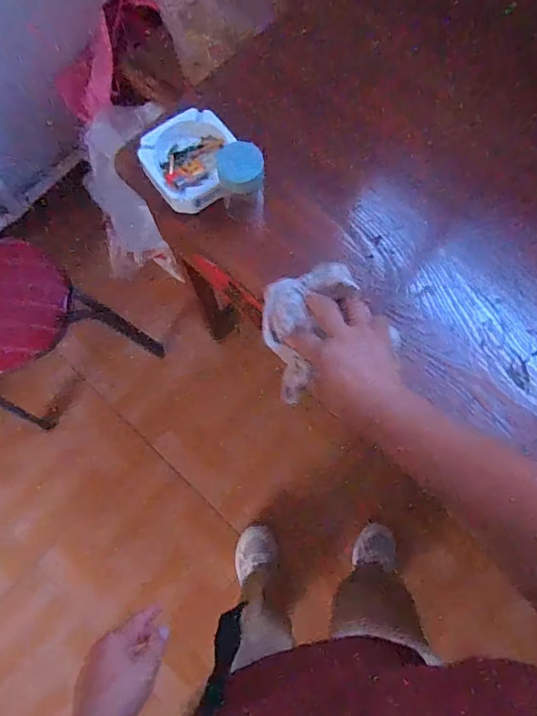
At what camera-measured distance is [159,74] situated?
99.1 centimetres

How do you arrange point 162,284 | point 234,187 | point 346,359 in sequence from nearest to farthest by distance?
point 346,359 < point 234,187 < point 162,284

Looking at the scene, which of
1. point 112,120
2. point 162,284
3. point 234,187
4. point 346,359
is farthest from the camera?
point 162,284

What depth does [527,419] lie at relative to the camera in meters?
0.56

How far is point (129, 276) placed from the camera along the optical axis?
1152 mm

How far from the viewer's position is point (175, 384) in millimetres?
1245

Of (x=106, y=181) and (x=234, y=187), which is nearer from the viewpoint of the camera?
(x=234, y=187)

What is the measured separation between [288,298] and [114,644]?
1.272 feet

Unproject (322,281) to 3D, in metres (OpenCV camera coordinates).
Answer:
(0.057, -0.081, 0.491)

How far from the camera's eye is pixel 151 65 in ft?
3.22

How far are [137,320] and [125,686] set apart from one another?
89.0cm

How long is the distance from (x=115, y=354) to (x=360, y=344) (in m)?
0.91

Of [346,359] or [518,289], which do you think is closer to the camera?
[346,359]

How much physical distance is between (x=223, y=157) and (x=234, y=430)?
931 millimetres

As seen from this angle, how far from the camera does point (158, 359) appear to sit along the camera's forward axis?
1219mm

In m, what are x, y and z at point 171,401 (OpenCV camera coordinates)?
(-0.262, 0.118, 1.259)

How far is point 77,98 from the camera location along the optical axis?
3.395 ft

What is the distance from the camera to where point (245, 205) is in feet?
1.70

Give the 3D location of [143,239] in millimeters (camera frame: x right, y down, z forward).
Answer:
(-309, -292, 1140)

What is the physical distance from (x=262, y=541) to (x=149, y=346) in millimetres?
560

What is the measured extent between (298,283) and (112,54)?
0.82 metres

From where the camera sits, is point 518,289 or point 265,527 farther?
point 265,527

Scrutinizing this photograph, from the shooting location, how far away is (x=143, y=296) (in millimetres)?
1190
